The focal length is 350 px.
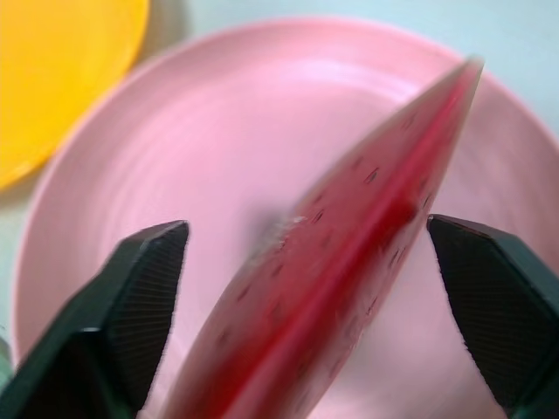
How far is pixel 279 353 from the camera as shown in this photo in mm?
70

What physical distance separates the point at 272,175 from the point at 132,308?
0.330 ft

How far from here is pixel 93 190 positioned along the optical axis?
0.15 metres

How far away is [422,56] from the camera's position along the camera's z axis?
154 mm

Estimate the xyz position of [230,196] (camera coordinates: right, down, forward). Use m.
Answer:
(-0.020, -0.006, 0.154)

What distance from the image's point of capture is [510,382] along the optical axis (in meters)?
0.07

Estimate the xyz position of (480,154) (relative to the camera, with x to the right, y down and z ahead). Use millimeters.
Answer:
(87, -23, 145)

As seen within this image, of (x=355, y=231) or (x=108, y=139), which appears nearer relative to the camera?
(x=355, y=231)

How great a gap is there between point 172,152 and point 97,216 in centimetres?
4.4

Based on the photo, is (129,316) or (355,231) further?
(355,231)

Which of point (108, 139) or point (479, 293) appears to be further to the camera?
point (108, 139)

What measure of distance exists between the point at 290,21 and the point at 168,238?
12.5 centimetres

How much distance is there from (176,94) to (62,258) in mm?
90

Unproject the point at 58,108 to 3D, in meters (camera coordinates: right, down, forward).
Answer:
(-0.111, -0.052, 0.176)

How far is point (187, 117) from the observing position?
16.6 cm

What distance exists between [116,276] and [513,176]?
14.8 centimetres

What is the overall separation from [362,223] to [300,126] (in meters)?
0.09

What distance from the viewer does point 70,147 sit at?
152mm

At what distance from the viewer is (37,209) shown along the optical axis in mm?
144

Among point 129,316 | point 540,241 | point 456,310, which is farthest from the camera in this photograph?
point 540,241

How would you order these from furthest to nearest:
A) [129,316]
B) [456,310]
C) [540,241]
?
[540,241] → [456,310] → [129,316]

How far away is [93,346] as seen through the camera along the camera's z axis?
5.8 cm

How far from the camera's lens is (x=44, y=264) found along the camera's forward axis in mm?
140
